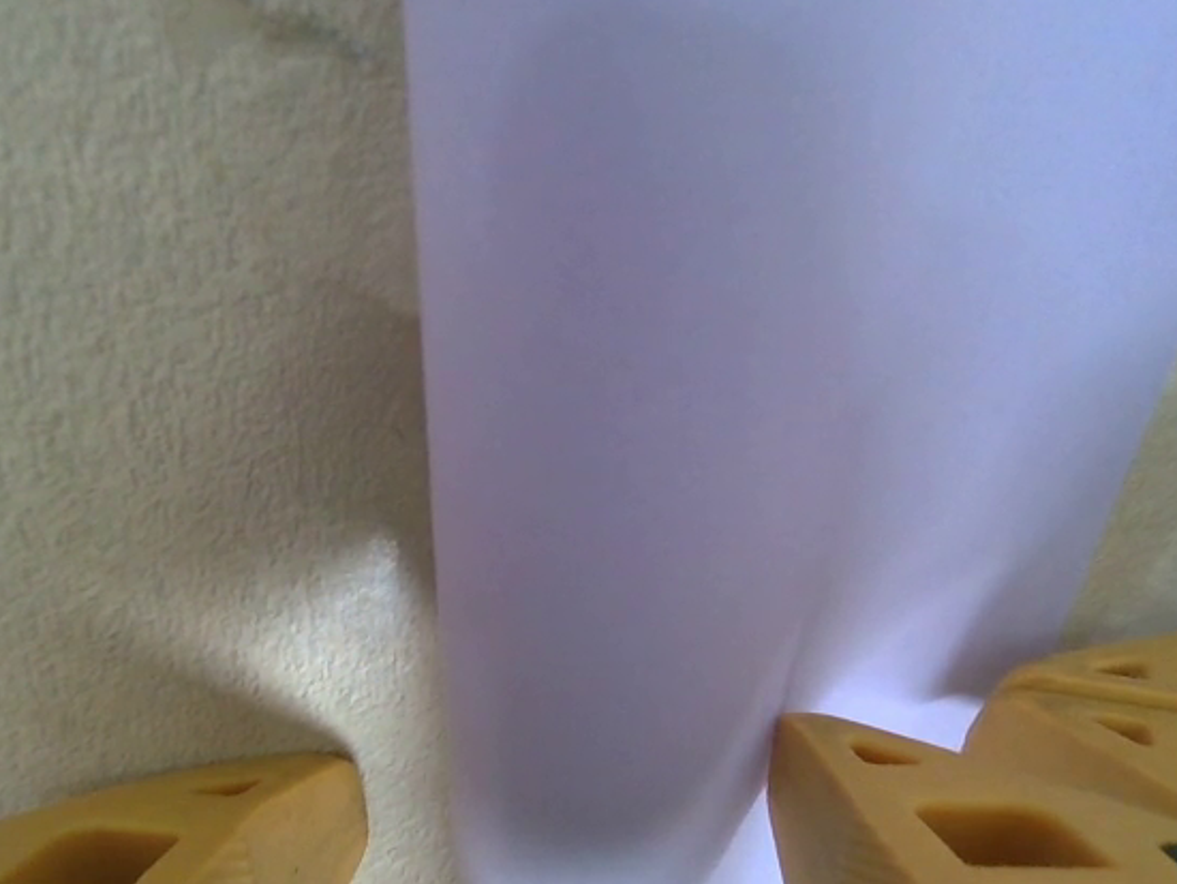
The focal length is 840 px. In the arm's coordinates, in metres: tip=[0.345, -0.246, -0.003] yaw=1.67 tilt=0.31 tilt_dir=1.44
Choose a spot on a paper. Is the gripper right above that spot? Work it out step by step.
Paper: pixel (756, 328)
Spot straight below the gripper: (540, 755)
Gap right in the picture ≈ 0.015 m
Gap up in the picture ≈ 0.052 m
Picture right, in the arm's axes = (cos(yaw), sin(yaw)) = (cos(1.67), sin(1.67)) = (-0.099, 0.995)
Picture up, in the arm's axes = (-sin(yaw), cos(yaw)) = (-0.995, -0.099)
Move = gap right × picture right + gap up × picture up = 0.015 × (-0.099, 0.995) + 0.052 × (-0.995, -0.099) = (-0.053, 0.010) m
New position = tip + move = (0.345, -0.246) + (-0.053, 0.010) = (0.292, -0.236) m
Distance to move = √((-0.053)² + 0.010²) = 0.054 m
Lined up (within 0.02 m)? 0.054 ≥ 0.02, so no
